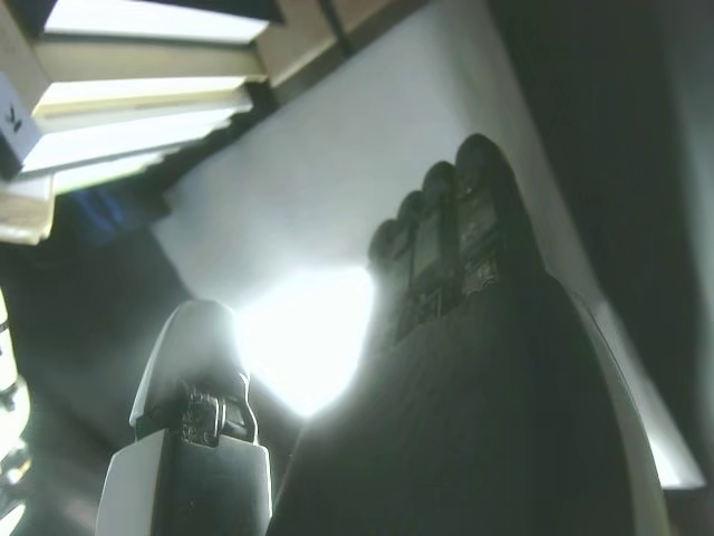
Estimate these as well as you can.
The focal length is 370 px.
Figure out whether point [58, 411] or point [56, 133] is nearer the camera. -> Point [56, 133].
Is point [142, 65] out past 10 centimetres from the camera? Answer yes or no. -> Yes.
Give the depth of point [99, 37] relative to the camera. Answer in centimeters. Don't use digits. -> Eighteen centimetres.
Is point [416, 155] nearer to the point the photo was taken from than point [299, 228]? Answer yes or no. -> Yes.
